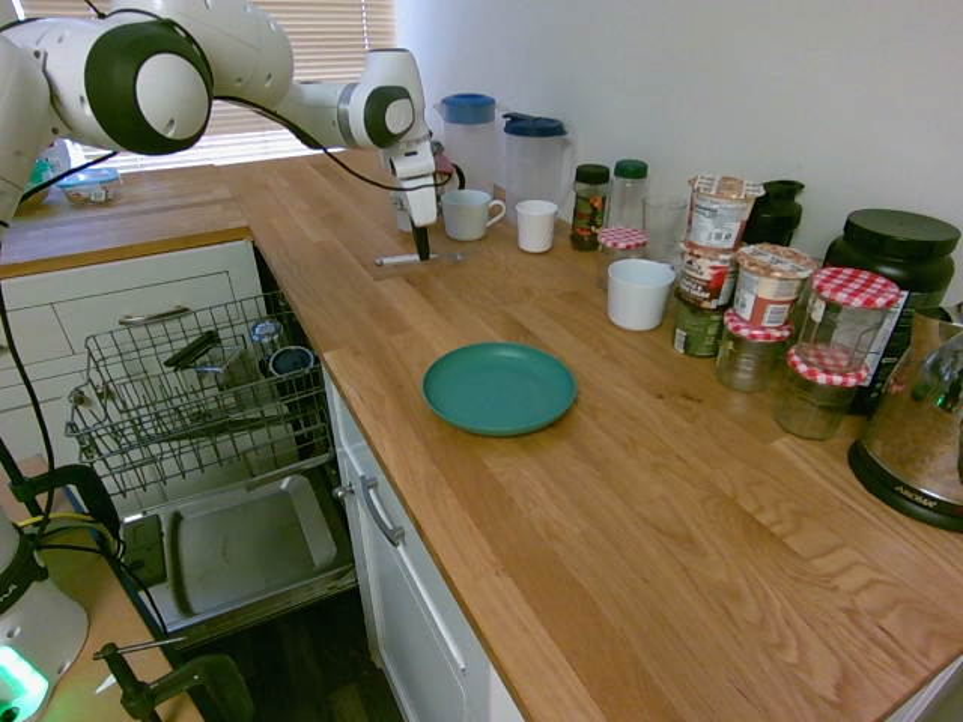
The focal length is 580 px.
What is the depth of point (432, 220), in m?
0.948
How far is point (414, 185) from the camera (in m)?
0.917
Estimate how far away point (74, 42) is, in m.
0.468
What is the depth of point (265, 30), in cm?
61.5
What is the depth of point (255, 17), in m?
0.604
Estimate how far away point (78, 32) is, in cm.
47.1
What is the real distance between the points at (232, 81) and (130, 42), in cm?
16.0
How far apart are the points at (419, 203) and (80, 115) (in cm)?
50.2
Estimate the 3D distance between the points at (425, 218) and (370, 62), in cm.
23.8
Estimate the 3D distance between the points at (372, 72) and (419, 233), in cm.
27.9
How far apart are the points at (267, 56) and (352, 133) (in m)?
0.220
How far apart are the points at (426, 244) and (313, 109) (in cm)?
30.0
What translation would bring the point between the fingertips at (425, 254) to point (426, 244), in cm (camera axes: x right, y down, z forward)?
0.5, -1.4, -2.7
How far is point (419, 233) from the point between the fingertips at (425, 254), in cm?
5.5
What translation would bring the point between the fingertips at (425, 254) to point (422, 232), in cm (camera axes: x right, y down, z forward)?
-0.1, -3.2, -4.7
